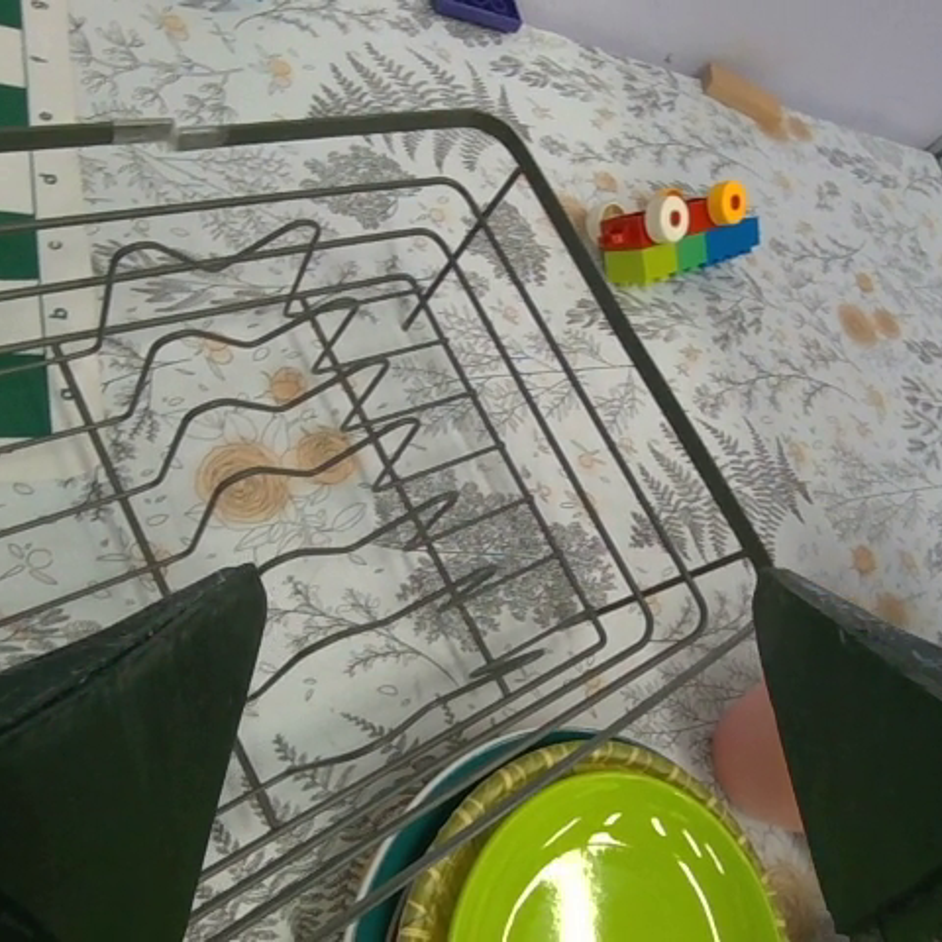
Along the gripper's pointing direction, the rack seen at (x=489, y=597) lies ahead of the fingertips by 134 mm.
For the fingertips to be even with the yellow plate seen at (x=617, y=756), the arm must advance 57 mm.
With respect to the fingers, the lime-green plate seen at (x=611, y=862) is located on the right.
With respect to the gripper tips, the lateral displacement of the yellow plate seen at (x=617, y=756) is 45 mm to the right.
